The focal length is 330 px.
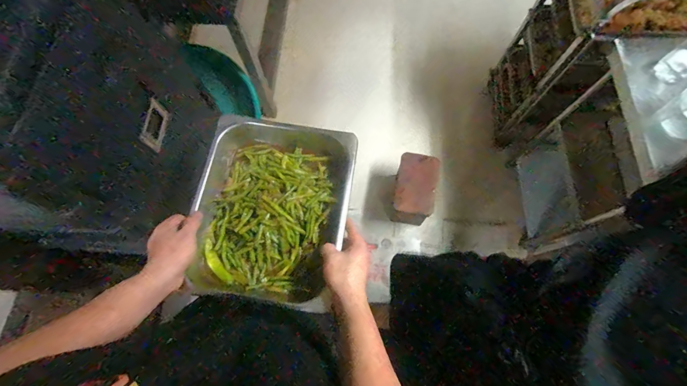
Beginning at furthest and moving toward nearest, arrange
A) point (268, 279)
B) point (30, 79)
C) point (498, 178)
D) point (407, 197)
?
point (498, 178) → point (407, 197) → point (268, 279) → point (30, 79)

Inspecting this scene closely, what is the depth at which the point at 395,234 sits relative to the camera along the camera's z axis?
1.558 m

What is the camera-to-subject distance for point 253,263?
58.0 centimetres

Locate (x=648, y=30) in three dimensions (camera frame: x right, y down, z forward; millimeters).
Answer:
(944, -504, 1022)

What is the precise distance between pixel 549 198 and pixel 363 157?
3.675 feet

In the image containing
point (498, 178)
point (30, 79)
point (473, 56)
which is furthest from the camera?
point (473, 56)

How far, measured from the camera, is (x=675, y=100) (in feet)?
2.834

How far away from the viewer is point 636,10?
3.399ft

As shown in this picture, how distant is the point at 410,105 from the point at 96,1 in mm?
1830

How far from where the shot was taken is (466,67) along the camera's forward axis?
2.141 m

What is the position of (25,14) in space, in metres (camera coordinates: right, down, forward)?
(-0.442, -0.248, 0.458)

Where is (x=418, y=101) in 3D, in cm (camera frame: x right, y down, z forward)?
(48.5, -59.3, 213.6)

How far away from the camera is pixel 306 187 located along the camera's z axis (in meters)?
0.594

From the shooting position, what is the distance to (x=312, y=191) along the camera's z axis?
60.3 centimetres

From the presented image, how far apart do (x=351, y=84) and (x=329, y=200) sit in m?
1.832

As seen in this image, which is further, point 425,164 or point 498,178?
point 498,178

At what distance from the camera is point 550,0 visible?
1305 mm

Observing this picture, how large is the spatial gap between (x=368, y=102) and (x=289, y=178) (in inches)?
68.31

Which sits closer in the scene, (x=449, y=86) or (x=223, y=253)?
(x=223, y=253)

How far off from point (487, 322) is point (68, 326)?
0.780 meters

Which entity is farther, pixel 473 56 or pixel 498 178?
pixel 473 56

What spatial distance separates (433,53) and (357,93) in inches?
21.82

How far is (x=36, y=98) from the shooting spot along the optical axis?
438 millimetres
